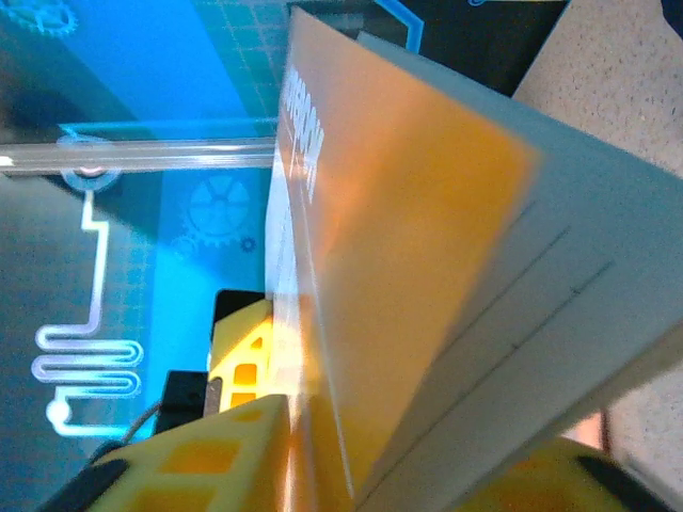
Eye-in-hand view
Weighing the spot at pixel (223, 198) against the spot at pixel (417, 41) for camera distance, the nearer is the spot at pixel (417, 41).
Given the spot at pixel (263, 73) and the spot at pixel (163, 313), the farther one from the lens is the spot at pixel (163, 313).
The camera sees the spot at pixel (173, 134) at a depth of 75 centimeters.
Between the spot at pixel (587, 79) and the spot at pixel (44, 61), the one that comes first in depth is the spot at pixel (587, 79).
